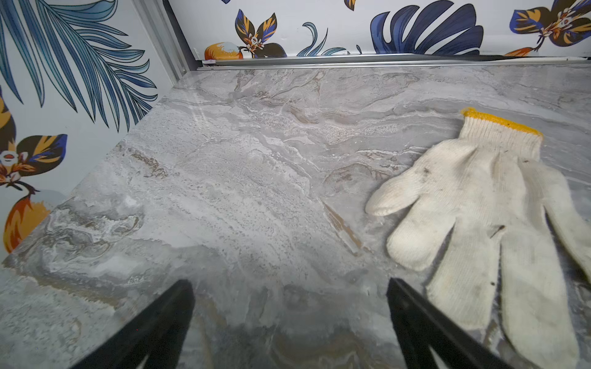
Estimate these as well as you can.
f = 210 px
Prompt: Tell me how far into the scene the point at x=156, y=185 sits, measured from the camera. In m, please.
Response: The point at x=156, y=185 sits about 0.223 m away.

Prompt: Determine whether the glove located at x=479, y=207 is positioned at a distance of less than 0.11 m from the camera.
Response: no

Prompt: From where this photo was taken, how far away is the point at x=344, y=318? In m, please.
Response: I'd say 0.134 m.

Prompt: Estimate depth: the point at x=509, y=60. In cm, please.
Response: That's 32.9 cm.

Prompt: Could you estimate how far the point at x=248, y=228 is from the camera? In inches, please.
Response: Around 7.1 in.

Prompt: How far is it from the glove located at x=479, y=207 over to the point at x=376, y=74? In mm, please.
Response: approx 242 mm

